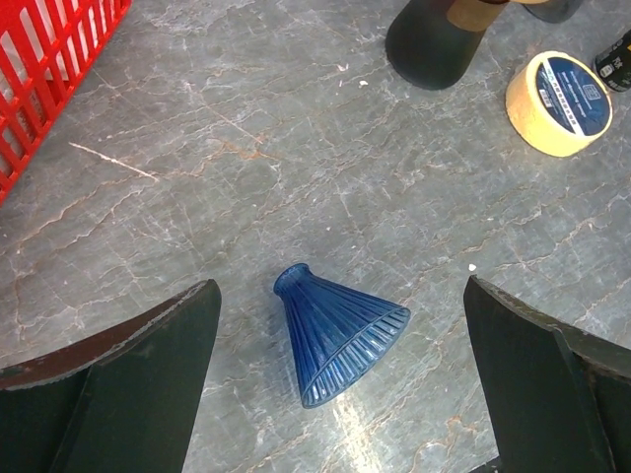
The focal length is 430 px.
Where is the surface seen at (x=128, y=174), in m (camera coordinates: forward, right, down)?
(0.334, -0.141, -0.047)

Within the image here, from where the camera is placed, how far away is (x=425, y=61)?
398mm

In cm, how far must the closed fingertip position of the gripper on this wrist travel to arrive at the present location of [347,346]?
12.8

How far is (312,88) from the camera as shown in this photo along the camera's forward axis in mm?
395

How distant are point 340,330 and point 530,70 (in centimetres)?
34.0

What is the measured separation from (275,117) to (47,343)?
0.787 feet

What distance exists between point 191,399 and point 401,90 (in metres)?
0.373

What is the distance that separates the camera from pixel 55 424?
67 millimetres

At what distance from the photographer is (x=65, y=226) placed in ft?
1.029

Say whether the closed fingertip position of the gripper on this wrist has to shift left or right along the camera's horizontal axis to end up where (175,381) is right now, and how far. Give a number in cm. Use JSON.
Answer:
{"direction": "left", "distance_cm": 4.6}

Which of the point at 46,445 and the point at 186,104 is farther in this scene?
the point at 186,104

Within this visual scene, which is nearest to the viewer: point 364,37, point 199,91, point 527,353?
point 527,353

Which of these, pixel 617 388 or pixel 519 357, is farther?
pixel 519 357

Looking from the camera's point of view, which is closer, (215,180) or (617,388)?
(617,388)

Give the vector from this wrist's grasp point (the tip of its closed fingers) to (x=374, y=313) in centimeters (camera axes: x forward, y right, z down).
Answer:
(12.4, 2.8, 3.1)

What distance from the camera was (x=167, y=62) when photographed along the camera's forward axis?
37.0 centimetres

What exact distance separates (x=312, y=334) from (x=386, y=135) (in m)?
0.212

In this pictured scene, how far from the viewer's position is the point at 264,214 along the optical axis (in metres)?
0.349

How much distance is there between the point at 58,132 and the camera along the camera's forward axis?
333 mm

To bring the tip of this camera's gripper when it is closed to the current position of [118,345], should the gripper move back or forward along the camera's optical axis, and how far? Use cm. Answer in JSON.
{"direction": "back", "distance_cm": 5.9}

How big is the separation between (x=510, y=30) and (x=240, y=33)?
31.5 centimetres

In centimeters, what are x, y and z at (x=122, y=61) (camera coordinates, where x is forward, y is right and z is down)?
(36.1, -15.8, -14.4)

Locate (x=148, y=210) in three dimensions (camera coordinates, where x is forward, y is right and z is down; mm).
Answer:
(330, -125, -20)

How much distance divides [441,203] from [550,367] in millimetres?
318

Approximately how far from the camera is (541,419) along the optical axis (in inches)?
3.49

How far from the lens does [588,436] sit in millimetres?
71

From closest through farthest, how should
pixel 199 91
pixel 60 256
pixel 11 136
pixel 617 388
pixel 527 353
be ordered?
pixel 617 388, pixel 527 353, pixel 11 136, pixel 60 256, pixel 199 91
